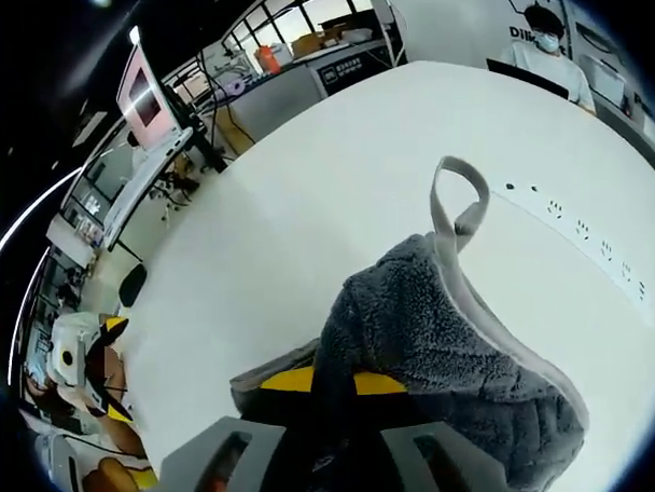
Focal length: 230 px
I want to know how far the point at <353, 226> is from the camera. I'd estimate 22.8 centimeters.
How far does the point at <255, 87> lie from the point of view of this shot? Approximately 130.0 centimeters.
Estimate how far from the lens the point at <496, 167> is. The point at <496, 167> sits about 20.1 centimeters away.
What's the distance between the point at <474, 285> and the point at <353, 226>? Just about 12.9 centimeters.
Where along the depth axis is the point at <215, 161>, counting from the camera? 54.4 centimeters or so.
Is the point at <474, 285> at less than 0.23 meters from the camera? yes
